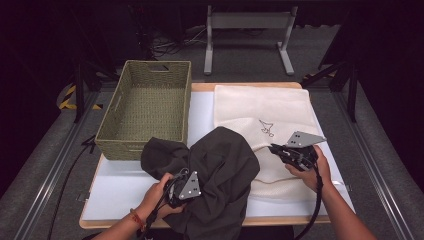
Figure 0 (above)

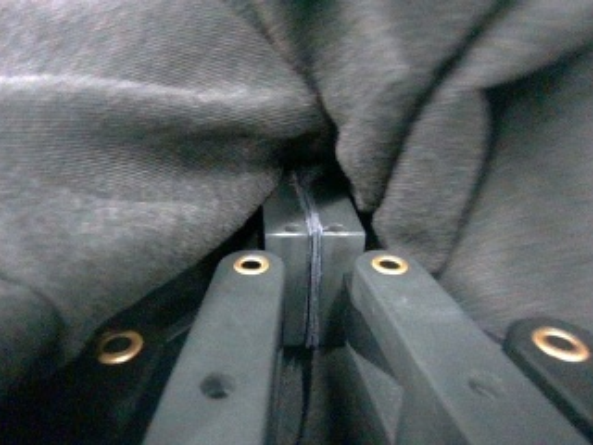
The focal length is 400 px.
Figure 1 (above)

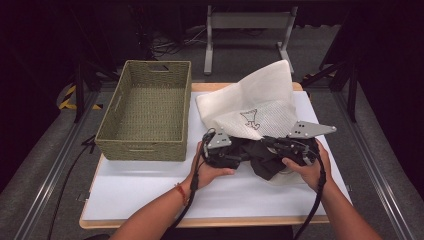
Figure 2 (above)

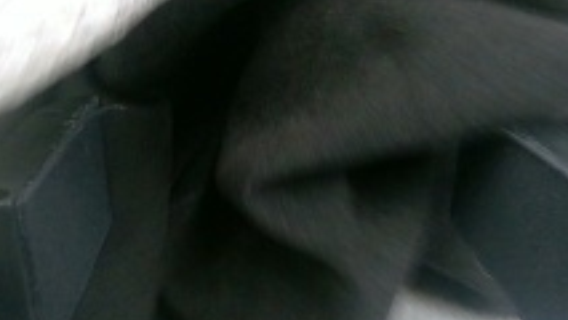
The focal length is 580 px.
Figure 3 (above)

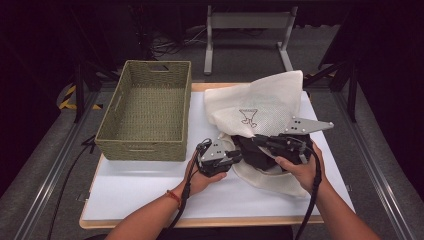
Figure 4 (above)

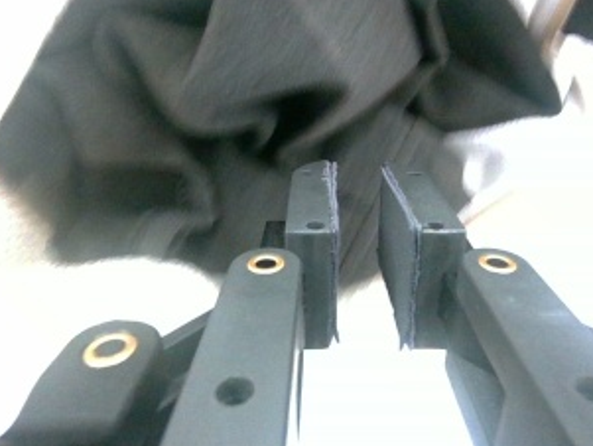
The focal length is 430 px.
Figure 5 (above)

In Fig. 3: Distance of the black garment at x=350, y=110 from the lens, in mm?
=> about 92 millimeters
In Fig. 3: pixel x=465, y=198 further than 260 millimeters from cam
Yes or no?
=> no
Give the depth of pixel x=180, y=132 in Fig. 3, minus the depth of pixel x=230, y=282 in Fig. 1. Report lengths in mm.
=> 44 millimeters
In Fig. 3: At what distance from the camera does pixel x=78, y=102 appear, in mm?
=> about 105 millimeters
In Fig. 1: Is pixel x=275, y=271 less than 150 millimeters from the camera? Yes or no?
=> yes
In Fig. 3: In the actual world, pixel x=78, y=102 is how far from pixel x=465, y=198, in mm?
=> about 74 millimeters
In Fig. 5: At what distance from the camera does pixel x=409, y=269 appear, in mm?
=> about 87 millimeters
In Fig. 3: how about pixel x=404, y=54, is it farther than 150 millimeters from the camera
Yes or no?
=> no
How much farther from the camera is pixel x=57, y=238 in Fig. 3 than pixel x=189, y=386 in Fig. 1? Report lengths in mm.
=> 33 millimeters
